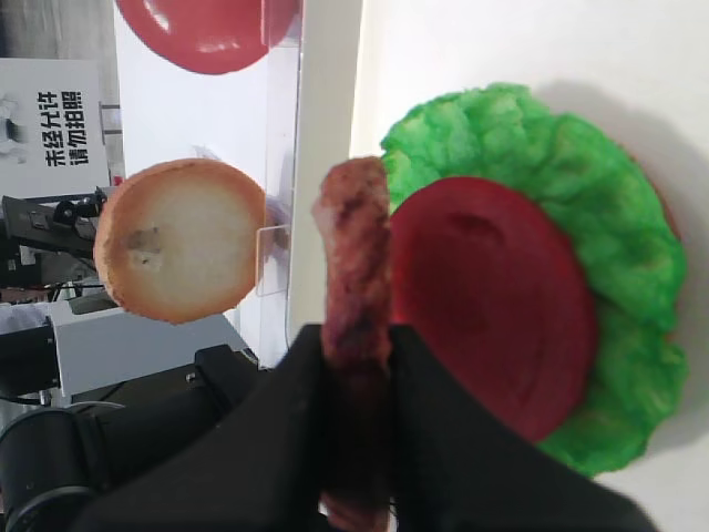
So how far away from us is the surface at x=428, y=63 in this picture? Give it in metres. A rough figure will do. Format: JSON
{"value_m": 0.20}
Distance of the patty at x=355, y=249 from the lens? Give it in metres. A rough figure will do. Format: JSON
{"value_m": 0.10}
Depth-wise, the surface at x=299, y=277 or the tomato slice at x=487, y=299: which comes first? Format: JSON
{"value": "tomato slice at x=487, y=299"}
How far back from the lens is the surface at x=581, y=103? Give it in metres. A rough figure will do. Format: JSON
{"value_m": 0.15}
